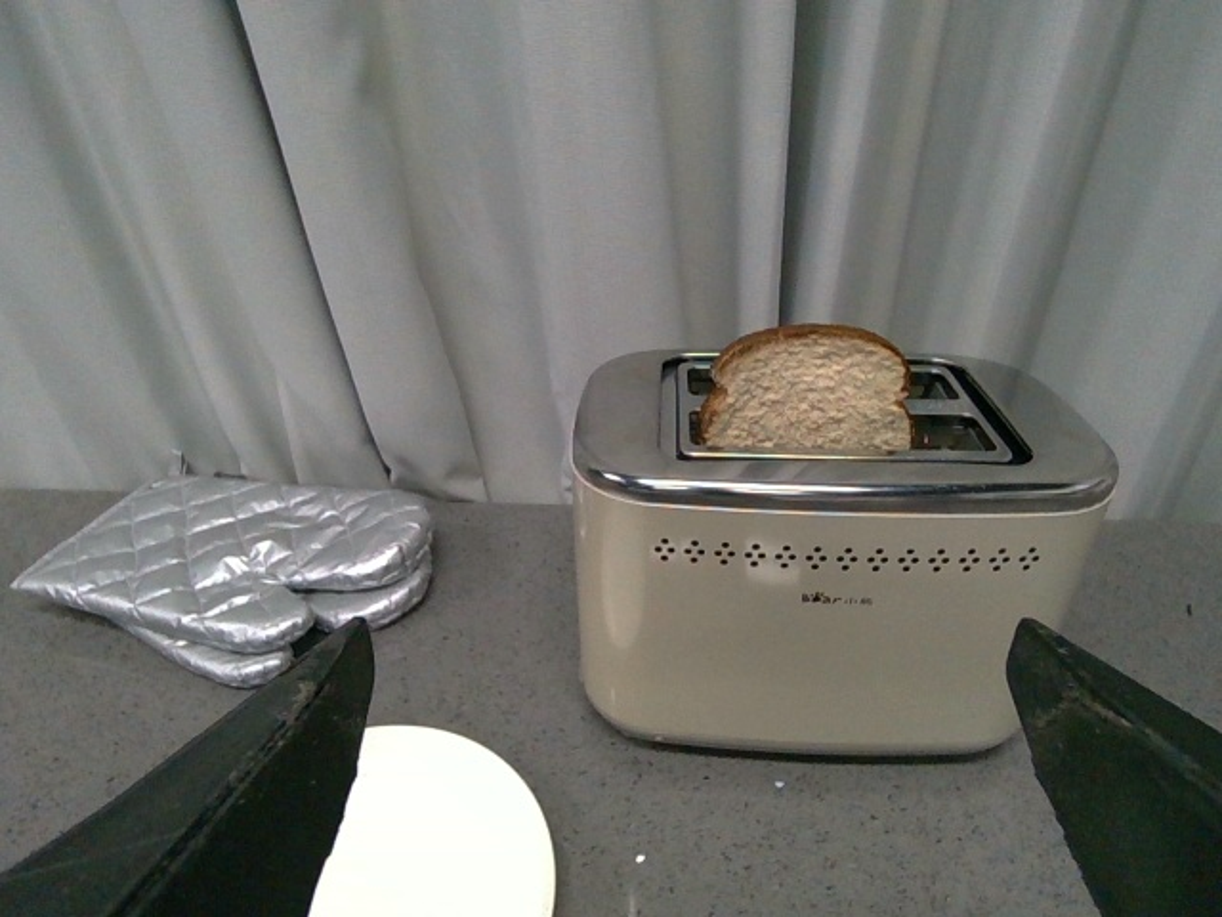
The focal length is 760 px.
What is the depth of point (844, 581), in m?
0.340
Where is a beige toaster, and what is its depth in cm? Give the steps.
Position in the image: (842, 572)
Opposite edges: (575, 550), (1085, 558)
Apparent size = sqrt((1085 - 575)^2 + (558 - 550)^2) = 510 px
Actual size: about 23.3 cm
Distance = focal length * actual size / apparent size = 760 * 23.3 / 510 = 34.7 cm
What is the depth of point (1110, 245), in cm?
53.0
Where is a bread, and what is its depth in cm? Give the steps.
Position in the image: (810, 390)
Opposite edges: (709, 391), (909, 391)
Apparent size = 909 - 709 = 200 px
Actual size: about 8.9 cm
Distance = focal length * actual size / apparent size = 760 * 8.9 / 200 = 33.8 cm
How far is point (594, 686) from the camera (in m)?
0.412
